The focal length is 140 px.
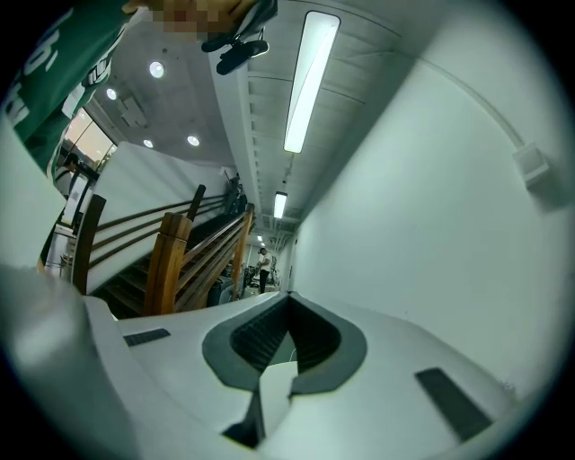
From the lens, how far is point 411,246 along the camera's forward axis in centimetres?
44.8

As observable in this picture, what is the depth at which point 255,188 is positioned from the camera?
8.256 feet

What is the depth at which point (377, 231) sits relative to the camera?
69.3 centimetres

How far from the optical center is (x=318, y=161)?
5.862ft

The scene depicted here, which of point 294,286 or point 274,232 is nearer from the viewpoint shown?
point 294,286

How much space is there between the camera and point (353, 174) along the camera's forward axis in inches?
42.83

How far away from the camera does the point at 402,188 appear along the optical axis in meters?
0.529

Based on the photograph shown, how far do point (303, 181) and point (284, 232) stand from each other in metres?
1.869

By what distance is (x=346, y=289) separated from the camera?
89.2 centimetres

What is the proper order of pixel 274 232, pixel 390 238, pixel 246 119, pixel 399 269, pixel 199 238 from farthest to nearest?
pixel 274 232 → pixel 199 238 → pixel 246 119 → pixel 390 238 → pixel 399 269

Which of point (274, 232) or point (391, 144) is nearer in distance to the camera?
point (391, 144)

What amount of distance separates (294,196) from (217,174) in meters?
2.539

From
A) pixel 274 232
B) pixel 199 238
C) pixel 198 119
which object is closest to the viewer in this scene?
pixel 198 119

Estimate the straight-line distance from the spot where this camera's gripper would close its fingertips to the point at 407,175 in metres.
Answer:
0.766

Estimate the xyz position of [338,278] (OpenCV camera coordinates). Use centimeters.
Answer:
(42.2, 43.1, 105.2)

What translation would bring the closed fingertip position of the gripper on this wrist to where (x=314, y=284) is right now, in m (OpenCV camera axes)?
(0.346, 0.661, 1.495)

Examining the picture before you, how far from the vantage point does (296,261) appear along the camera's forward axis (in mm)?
3072

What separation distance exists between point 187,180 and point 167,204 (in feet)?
2.372

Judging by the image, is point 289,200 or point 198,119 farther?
point 289,200

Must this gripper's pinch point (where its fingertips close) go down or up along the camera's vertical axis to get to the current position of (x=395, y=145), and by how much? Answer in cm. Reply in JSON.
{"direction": "up", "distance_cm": 51.6}

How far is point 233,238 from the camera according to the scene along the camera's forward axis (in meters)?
2.424

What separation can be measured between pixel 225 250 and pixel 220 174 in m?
2.790

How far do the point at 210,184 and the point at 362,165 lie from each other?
3836 millimetres

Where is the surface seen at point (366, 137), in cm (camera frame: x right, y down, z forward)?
(64.7, -75.0, 90.1)

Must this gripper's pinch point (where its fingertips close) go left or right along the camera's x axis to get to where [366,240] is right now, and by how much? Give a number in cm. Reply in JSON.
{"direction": "right", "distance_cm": 50.9}

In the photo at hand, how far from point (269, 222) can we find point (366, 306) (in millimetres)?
3401

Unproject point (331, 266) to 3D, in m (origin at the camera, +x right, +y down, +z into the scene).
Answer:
(0.424, 0.374, 1.236)
